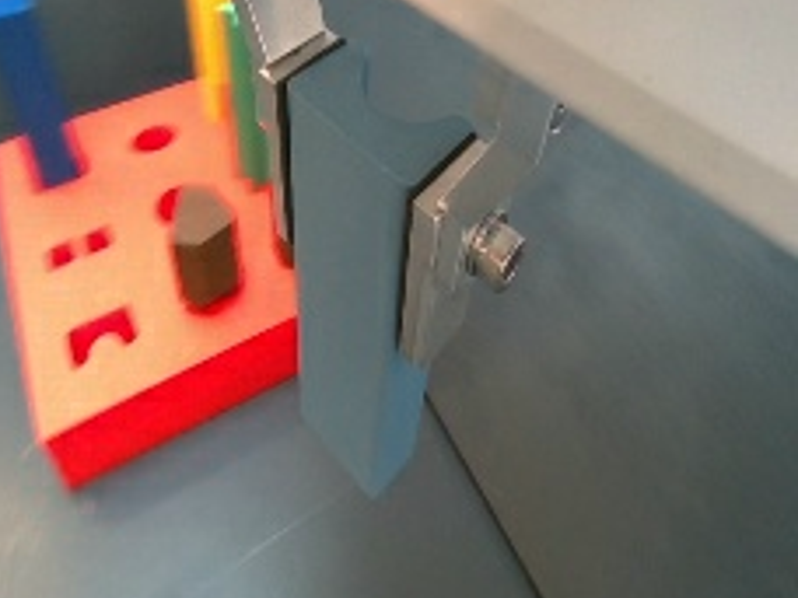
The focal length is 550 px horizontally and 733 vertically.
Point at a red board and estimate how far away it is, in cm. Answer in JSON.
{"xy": [113, 361], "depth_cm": 34.3}
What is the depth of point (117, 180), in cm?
42.1
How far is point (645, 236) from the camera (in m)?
0.309
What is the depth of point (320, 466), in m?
0.373
